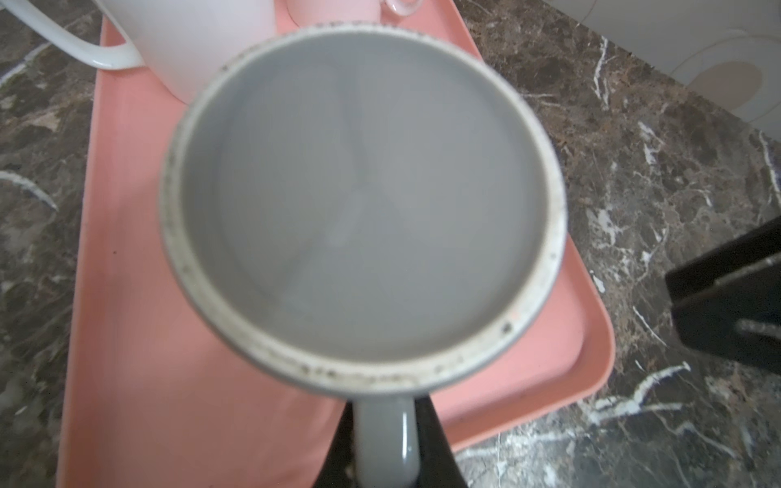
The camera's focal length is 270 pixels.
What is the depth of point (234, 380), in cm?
13.5
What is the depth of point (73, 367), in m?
0.12
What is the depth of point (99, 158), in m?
0.16
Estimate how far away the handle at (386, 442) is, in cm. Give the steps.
True size ≈ 1.4 cm
Edge pixels: (354, 445), (418, 441)
Size in the image = √((418 - 354)² + (445 - 441)²) = 64 px
Depth = focal length × true size / size in the image = 270 × 1.4 / 64 = 5.9 cm
